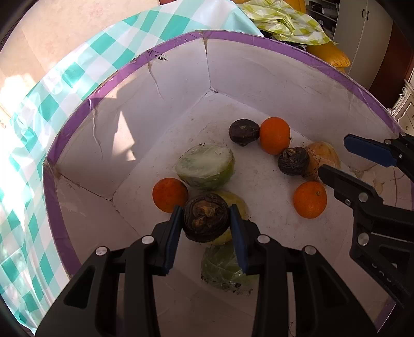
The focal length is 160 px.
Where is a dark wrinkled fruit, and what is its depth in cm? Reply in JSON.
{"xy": [205, 220], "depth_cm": 10.4}
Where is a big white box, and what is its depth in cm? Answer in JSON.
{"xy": [181, 90], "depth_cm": 20.6}
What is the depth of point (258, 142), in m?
0.201
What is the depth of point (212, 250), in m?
0.132
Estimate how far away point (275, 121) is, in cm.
16.5
